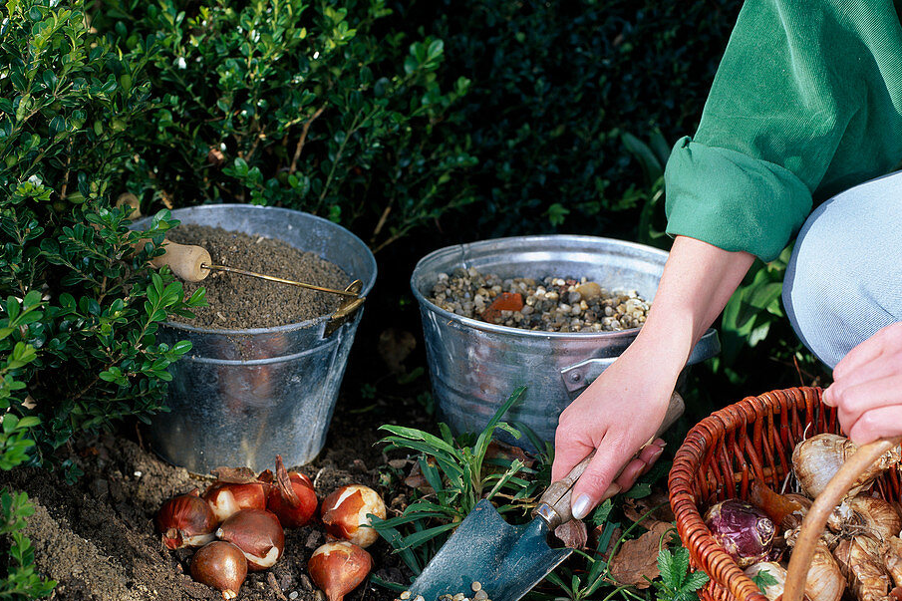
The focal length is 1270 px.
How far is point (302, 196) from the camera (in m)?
1.185
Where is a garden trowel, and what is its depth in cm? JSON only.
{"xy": [475, 570], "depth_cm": 97.1}
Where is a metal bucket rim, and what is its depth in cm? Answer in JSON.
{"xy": [528, 242], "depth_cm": 119.8}
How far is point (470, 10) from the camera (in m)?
1.310
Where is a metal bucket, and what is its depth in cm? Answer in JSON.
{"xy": [528, 353], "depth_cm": 105.2}
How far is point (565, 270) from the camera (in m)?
1.198
